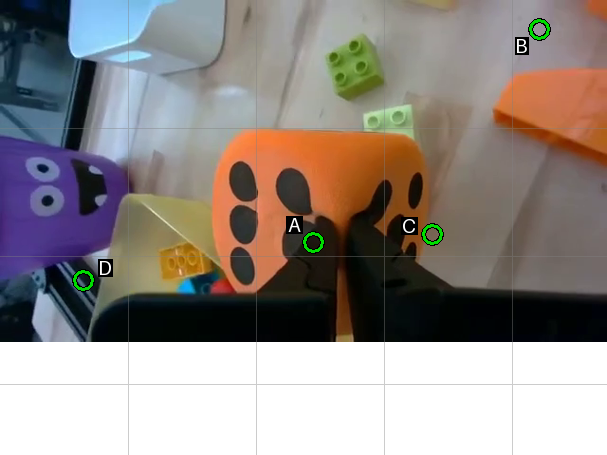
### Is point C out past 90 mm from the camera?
yes

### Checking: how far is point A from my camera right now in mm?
82 mm

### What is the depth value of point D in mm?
423 mm

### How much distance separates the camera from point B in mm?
171 mm

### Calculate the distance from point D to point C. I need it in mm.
465 mm

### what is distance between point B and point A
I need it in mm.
186 mm

